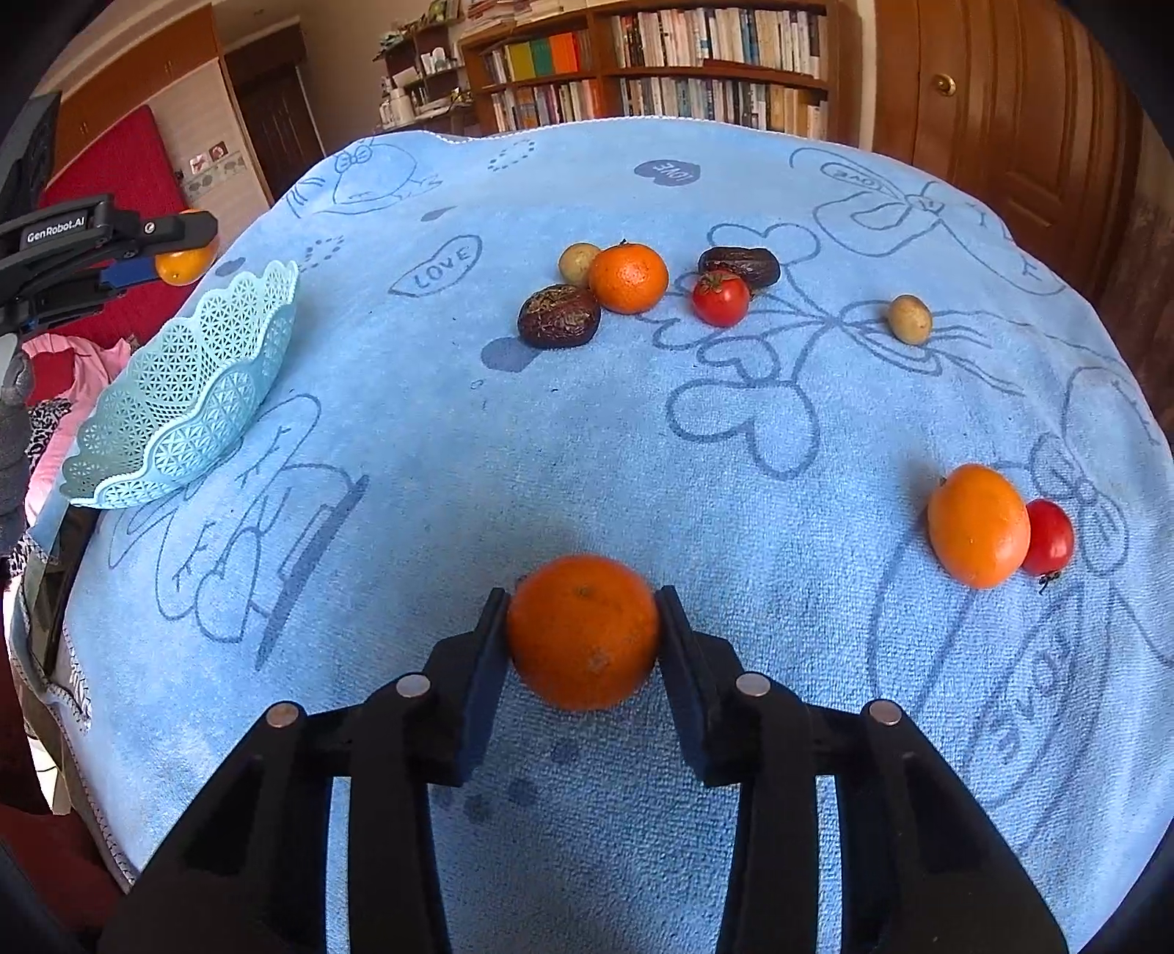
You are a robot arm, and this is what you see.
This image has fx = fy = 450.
[request] Jaw opening for the small orange at (580, 621)?
[reply] 0.04m.
[request] How far does the small brown fruit at (910, 323) lie from the point of view of this shot?
[reply] 0.17m.
